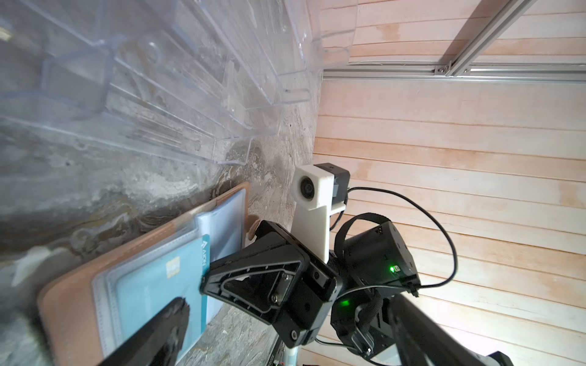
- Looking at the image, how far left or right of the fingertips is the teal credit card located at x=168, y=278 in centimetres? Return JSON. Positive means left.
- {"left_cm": 7.2}
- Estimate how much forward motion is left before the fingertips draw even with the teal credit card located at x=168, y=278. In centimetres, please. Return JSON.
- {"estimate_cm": 2.4}
